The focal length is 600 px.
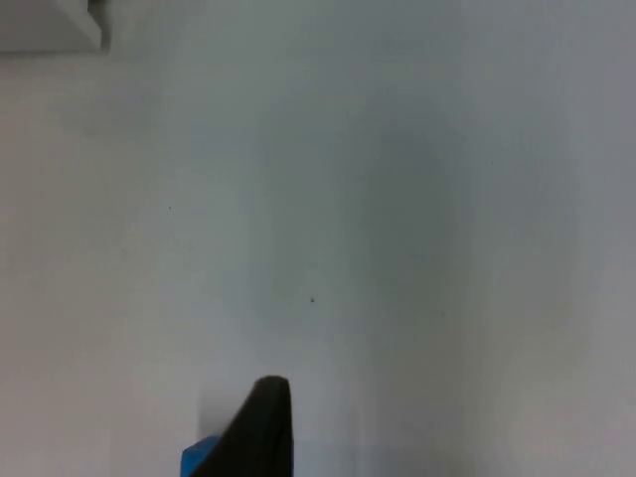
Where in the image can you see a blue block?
(200, 460)

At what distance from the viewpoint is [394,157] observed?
0.36 meters

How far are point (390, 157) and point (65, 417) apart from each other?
0.785ft

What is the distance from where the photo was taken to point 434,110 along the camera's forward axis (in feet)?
1.19

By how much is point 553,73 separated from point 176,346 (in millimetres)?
273

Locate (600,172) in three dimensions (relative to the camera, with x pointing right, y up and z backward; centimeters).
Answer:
(16.3, 4.8, -35.1)

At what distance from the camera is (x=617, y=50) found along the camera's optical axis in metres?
0.36

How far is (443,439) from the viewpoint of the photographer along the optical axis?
13.07 inches

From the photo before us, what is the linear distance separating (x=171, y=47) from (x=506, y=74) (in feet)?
0.67

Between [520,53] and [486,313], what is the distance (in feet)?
0.52

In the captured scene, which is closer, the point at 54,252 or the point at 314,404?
the point at 314,404

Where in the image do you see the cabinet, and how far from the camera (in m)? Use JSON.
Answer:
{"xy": [60, 30], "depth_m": 0.346}

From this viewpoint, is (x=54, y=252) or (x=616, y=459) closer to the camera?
(x=616, y=459)

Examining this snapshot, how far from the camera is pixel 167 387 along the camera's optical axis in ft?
1.13

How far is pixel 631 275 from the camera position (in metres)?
0.34

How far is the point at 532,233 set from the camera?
0.35m

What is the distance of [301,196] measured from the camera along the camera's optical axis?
35.9cm

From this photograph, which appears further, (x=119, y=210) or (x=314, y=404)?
(x=119, y=210)

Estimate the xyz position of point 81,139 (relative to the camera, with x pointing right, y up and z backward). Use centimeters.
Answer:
(-14.3, 7.1, -37.3)
